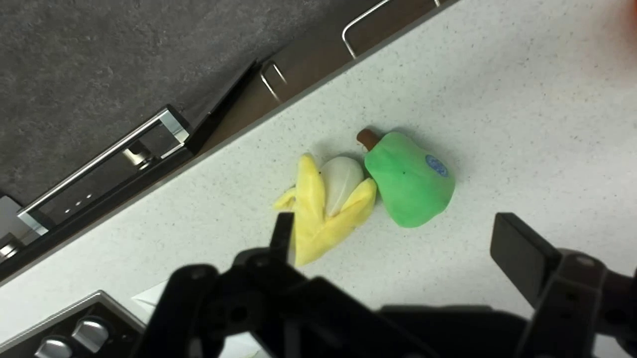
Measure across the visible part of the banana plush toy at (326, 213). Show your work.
Real span ≈ 7.1 cm
Edge pixels: (297, 179), (346, 236)
Span in pixels = sqrt((346 - 297)^2 + (236 - 179)^2) = 75 px
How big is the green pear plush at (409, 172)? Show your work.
Real span ≈ 8.2 cm
Edge pixels: (390, 132), (432, 217)
Span in pixels = sqrt((432 - 390)^2 + (217 - 132)^2) = 95 px
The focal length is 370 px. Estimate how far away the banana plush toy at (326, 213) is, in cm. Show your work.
Depth = focal length * real span / span in pixels = 370 * 7.1 / 75 = 35.0 cm
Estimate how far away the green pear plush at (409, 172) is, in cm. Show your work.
Depth = focal length * real span / span in pixels = 370 * 8.2 / 95 = 31.9 cm
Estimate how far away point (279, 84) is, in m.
0.573
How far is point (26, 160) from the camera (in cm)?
144.3
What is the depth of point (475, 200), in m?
0.374
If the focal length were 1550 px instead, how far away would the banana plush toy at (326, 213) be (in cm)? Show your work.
Depth = focal length * real span / span in pixels = 1550 * 7.1 / 75 = 146.7 cm
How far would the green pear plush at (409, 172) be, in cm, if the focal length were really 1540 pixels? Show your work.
Depth = focal length * real span / span in pixels = 1540 * 8.2 / 95 = 132.9 cm
